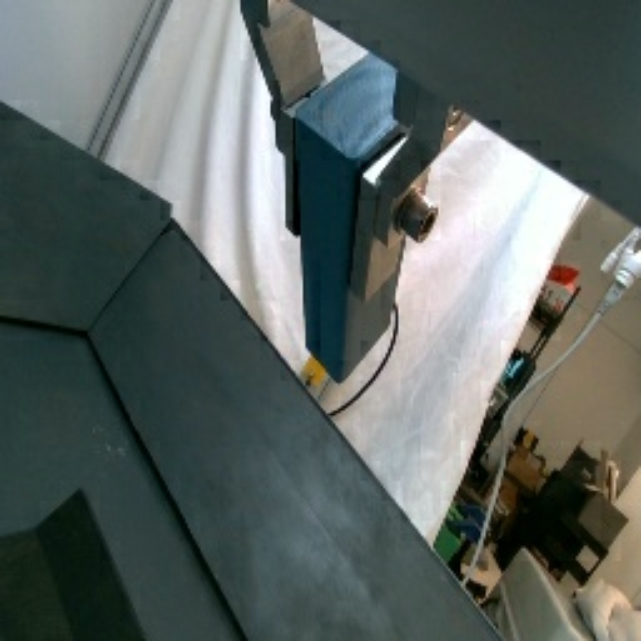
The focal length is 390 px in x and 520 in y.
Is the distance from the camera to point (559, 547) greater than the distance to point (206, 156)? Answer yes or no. Yes.
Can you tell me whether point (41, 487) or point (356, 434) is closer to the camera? Point (41, 487).
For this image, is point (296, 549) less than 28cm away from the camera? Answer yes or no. No.
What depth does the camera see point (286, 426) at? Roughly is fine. 52cm.
